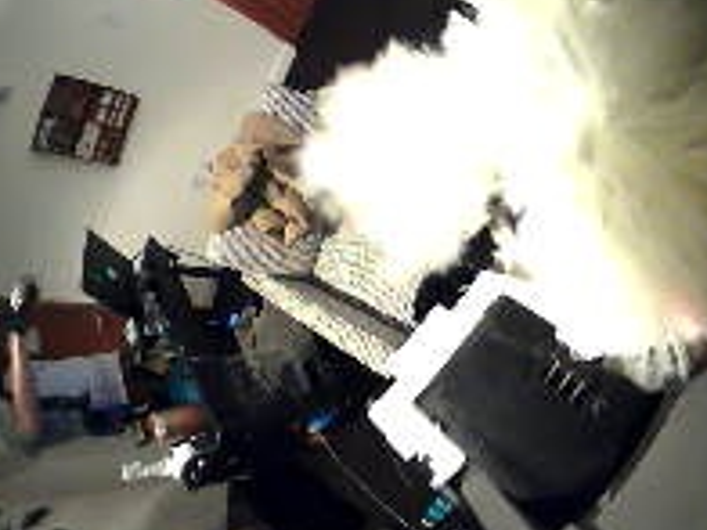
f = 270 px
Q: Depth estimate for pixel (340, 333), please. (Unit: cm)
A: Roughly 70.9 cm from the viewpoint.
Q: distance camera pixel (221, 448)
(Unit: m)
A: Looks like 0.567 m.
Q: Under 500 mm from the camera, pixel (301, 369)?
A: Nope.
